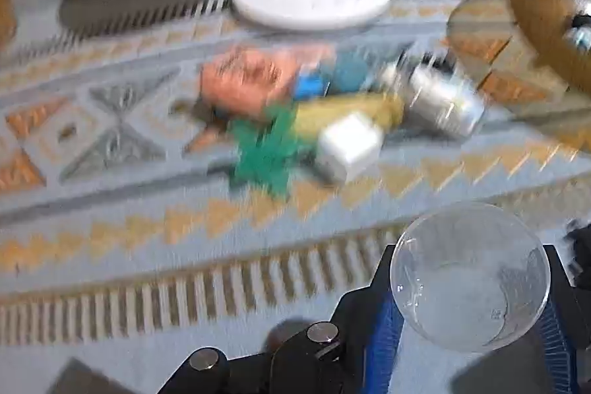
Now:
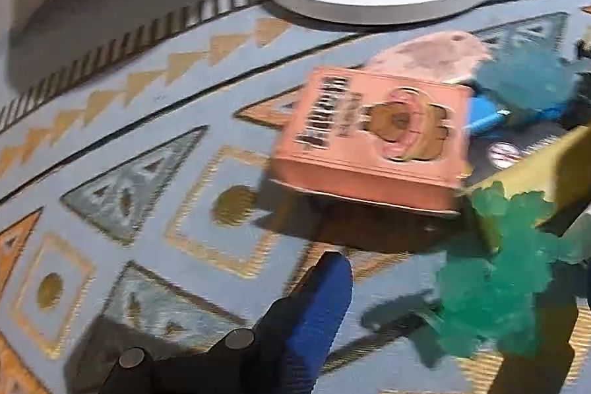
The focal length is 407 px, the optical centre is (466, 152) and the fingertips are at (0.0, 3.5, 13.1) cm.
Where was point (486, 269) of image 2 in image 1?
[264, 139]
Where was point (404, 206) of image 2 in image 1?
[245, 114]
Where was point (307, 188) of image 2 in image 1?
[212, 102]
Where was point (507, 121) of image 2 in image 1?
[326, 90]
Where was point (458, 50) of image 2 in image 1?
[317, 49]
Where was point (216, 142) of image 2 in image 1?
[182, 76]
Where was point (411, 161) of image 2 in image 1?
[251, 91]
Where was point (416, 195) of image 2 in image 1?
[250, 108]
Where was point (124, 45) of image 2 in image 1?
[145, 17]
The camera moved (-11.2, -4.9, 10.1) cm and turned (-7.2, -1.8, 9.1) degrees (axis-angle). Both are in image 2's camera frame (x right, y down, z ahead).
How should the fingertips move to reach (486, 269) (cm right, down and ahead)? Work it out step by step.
Same point in image 1: (264, 139)
Lens distortion: too large to triangulate
Estimated depth ≈ 10.5 cm
Right of the camera = (x - centre x) × depth / focal length = (486 - 466) × 10.5 / 407 = 0.5 cm
Down from the camera = (y - centre y) × depth / focal length = (269 - 152) × 10.5 / 407 = 3.0 cm
Offset = (right, down, depth) - fingertips = (0.5, 3.0, 10.5) - (0.0, 3.5, 13.1) = (0.5, -0.5, -2.6) cm
Would closing now pinch that exact spot? maybe
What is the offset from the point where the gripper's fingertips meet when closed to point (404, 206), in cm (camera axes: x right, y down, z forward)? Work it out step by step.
Same point in image 1: (245, 114)
Lens distortion: too large to triangulate
Estimated depth ≈ 11.2 cm
Right of the camera = (x - centre x) × depth / focal length = (404 - 466) × 11.2 / 407 = -1.7 cm
Down from the camera = (y - centre y) × depth / focal length = (206 - 152) × 11.2 / 407 = 1.5 cm
Offset = (right, down, depth) - fingertips = (-1.7, 1.5, 11.2) - (0.0, 3.5, 13.1) = (-1.7, -2.0, -1.9) cm
Would closing now pinch that exact spot? no
